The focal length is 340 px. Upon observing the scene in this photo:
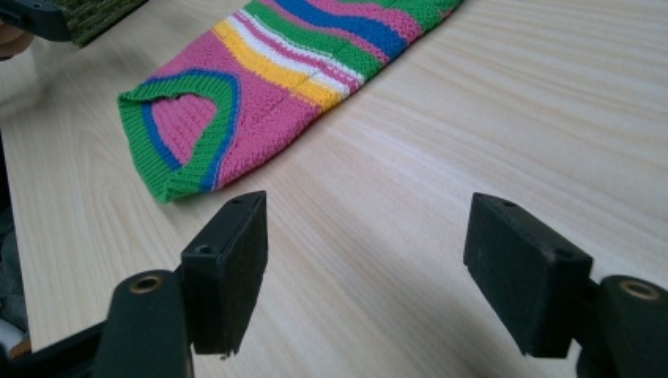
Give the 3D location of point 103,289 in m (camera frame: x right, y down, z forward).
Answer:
(-0.123, 0.054, 0.182)

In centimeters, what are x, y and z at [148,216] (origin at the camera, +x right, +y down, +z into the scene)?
(-10.8, 1.6, 20.0)

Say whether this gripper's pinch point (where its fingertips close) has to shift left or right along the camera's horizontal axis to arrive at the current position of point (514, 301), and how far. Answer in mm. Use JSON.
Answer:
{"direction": "right", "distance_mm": 31}

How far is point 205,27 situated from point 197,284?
1.009 ft

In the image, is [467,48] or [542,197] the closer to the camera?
[542,197]

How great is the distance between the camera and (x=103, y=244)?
20.0cm

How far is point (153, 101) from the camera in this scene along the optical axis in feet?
0.86

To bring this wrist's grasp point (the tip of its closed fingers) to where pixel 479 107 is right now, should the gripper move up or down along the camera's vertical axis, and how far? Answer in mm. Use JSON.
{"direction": "up", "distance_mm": 45}

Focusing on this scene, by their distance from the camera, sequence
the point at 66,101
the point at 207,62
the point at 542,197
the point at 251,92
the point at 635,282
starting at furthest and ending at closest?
1. the point at 66,101
2. the point at 207,62
3. the point at 251,92
4. the point at 542,197
5. the point at 635,282

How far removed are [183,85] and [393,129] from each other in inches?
6.48

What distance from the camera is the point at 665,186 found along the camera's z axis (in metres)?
0.12

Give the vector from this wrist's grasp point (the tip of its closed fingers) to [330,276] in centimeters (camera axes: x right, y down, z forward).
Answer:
(-1.0, 3.0, 3.1)

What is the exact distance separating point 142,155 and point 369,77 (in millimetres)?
155

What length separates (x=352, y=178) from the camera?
167mm

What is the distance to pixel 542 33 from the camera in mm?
175

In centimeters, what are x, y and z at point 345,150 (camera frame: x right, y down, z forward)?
(0.6, -2.0, 17.7)

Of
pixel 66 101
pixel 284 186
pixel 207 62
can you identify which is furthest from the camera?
pixel 66 101

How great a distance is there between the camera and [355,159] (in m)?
0.17

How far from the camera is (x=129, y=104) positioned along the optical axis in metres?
0.26

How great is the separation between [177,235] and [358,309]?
11.0 cm

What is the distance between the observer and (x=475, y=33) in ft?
0.63

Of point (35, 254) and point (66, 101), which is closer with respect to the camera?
point (35, 254)

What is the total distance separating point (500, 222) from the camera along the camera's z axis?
0.264ft

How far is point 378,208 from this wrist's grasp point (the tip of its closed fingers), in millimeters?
42

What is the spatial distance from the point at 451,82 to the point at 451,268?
99 mm

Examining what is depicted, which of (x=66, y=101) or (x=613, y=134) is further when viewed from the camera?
(x=66, y=101)

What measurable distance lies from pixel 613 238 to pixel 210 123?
0.658ft
